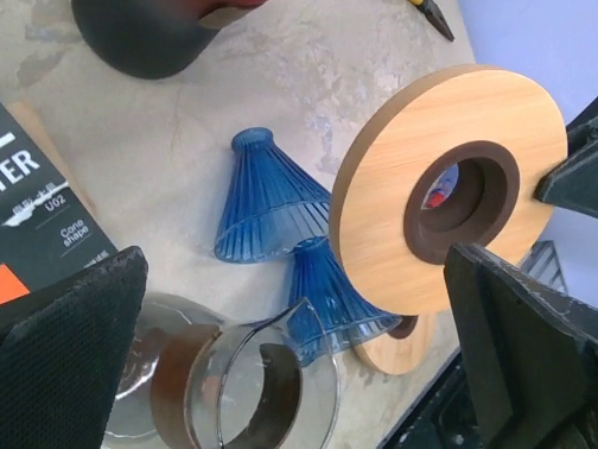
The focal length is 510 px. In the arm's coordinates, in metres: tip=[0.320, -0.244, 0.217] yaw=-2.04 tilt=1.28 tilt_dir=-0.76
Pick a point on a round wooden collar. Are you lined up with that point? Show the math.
Round wooden collar: at (476, 119)
Where the gripper would land if lowered vertically: (63, 290)
Offset right in the image ≈ 0.075 m
Offset up in the image ≈ 0.059 m
Image right, in the arm's axes = (cos(yaw), sin(yaw)) = (cos(-2.04), sin(-2.04)) = (-0.452, -0.892)
Image up, in the arm's axes = (-sin(yaw), cos(yaw)) = (0.892, -0.452)
Move = offset right × image right + offset up × image up = 0.075 × (-0.452, -0.892) + 0.059 × (0.892, -0.452) = (0.019, -0.094) m
New position = tip + move = (0.320, -0.244) + (0.019, -0.094) = (0.339, -0.338) m
Length of the move = √(0.019² + (-0.094)²) = 0.096 m
Lined up (within 0.02 m)? 0.096 ≥ 0.02, so no
